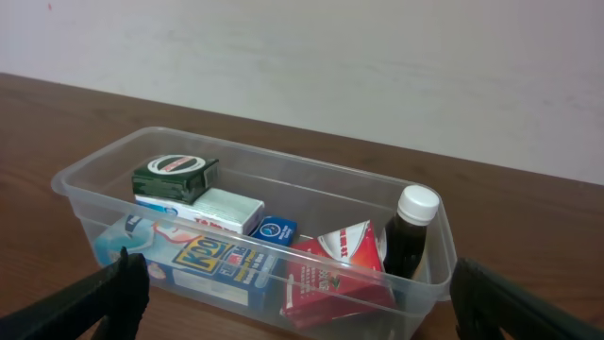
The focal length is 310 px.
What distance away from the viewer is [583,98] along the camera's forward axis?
0.505 metres

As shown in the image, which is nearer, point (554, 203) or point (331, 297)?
point (331, 297)

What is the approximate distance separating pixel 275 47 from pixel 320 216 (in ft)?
1.196

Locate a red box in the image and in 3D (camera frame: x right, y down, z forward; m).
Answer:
[341, 274], at (0.028, 0.070, 0.203)

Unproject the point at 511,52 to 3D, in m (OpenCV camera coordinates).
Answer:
(0.346, -0.190, 0.495)

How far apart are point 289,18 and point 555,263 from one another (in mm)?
526

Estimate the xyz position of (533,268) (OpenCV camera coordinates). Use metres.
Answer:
(0.270, 0.115, 0.349)

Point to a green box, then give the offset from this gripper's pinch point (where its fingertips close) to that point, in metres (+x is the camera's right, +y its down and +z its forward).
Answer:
(175, 175), offset (-0.119, -0.029, 0.198)

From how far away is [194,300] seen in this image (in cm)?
27.2

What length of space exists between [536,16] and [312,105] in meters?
0.380

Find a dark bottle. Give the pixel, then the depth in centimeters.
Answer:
(411, 235), 25.3 centimeters

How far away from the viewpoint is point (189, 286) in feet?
0.853

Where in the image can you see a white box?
[222, 208]

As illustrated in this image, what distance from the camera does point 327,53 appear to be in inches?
21.62

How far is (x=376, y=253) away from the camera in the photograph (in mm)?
250

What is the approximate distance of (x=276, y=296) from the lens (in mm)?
234

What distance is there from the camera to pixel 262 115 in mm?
634

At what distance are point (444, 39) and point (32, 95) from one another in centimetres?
81.5

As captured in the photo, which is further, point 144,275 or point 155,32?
point 155,32

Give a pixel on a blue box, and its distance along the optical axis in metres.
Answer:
[209, 266], 0.234 metres

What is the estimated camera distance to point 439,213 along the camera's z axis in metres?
0.254

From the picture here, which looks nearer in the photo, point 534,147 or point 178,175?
point 178,175
